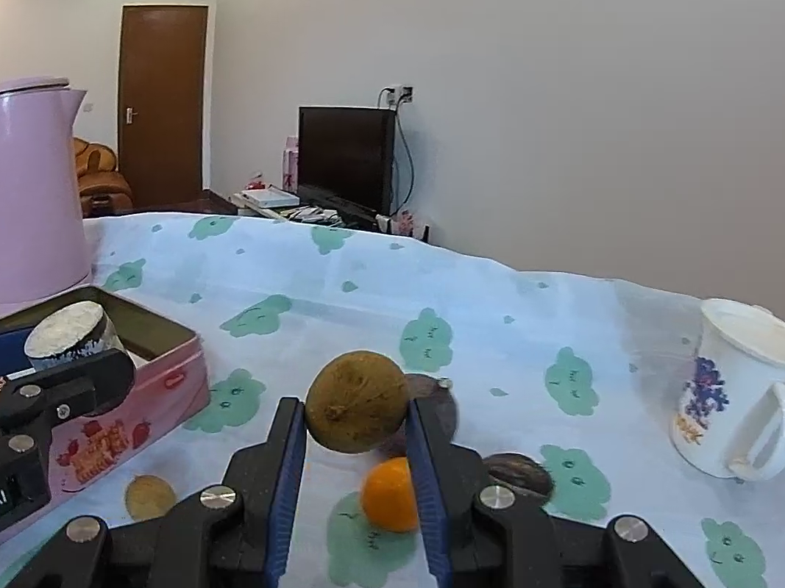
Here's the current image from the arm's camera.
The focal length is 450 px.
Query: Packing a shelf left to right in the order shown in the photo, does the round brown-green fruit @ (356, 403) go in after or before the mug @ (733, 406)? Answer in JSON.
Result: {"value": "before"}
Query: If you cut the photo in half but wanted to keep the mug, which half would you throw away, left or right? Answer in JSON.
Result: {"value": "left"}
